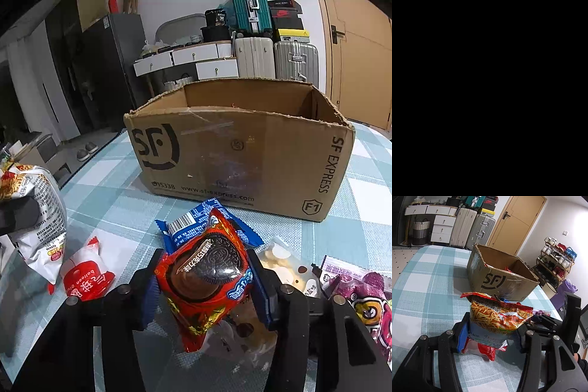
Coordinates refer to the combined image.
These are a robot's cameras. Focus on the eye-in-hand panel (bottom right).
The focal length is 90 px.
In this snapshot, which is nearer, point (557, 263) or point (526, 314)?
point (526, 314)

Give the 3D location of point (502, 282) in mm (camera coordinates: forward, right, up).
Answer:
(284, 39, 36)

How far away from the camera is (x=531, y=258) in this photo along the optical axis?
2689 millimetres

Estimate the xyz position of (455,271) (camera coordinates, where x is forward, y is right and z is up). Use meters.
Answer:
(0.373, -0.147, 0.094)

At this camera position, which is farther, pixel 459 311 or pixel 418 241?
pixel 418 241

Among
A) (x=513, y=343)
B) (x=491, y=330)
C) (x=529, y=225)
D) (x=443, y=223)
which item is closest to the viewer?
(x=491, y=330)

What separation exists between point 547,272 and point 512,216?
80.77 inches

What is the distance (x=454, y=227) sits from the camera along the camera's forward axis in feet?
4.694

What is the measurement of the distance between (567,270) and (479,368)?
2.151 metres

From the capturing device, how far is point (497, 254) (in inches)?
16.03

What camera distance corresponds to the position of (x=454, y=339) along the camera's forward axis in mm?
69

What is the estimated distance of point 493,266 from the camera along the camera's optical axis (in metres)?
0.453

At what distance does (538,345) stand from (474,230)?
83.28 inches

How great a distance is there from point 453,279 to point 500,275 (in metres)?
0.186

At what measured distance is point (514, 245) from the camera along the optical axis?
118.24 inches

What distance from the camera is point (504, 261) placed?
444 mm

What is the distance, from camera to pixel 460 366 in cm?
15.4

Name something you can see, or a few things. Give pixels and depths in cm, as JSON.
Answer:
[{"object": "shoe rack", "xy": [555, 262], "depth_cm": 165.7}, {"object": "wooden door", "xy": [519, 221], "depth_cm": 229.4}]
